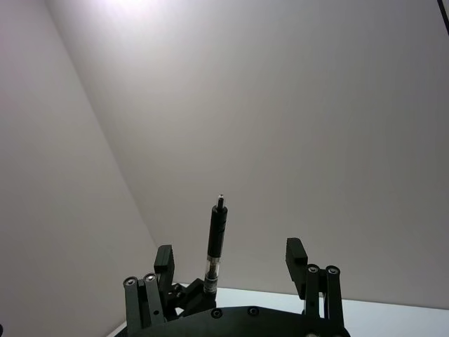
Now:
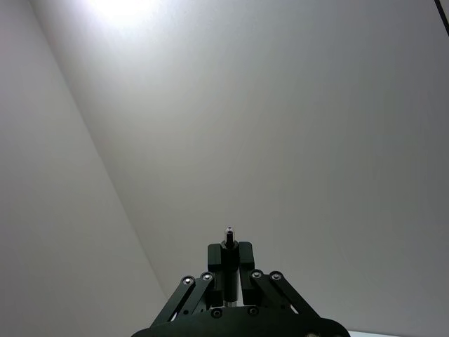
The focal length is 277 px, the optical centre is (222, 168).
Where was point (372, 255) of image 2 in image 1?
[360, 226]
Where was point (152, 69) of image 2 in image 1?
[154, 45]
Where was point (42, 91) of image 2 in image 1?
[46, 65]
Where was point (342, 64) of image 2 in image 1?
[337, 41]
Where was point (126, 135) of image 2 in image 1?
[129, 111]
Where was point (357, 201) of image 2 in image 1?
[347, 175]
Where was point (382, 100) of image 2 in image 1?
[374, 77]
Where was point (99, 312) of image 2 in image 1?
[103, 277]
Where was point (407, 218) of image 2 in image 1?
[393, 191]
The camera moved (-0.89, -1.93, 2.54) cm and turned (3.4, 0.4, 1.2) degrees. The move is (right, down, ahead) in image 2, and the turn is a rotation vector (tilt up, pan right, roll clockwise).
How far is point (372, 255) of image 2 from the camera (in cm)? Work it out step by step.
In image 1: (360, 226)
Lens distortion: small
Without the rotation = (360, 226) rotated by (-3.4, -0.4, -1.2) degrees = (361, 240)
Shift in y = 240 - 255 = -15 px
Pixels from centre = 240 - 168 = 72 px
Depth = (focal length * move down - pixels from centre * move ahead) / shift = (277 * (-1.93) - 72 * 2.54) / (-15) = (-534.61 - 182.88) / (-15) = -717.49 / (-15) = 47.8 cm
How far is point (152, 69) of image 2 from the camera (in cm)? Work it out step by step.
In image 1: (154, 45)
Lens distortion: small
Without the rotation = (154, 45) rotated by (-3.4, -0.4, -1.2) degrees = (151, 65)
Shift in y = 65 - 69 = -4 px, too small to triangulate
Estimated depth: about 64.3 cm
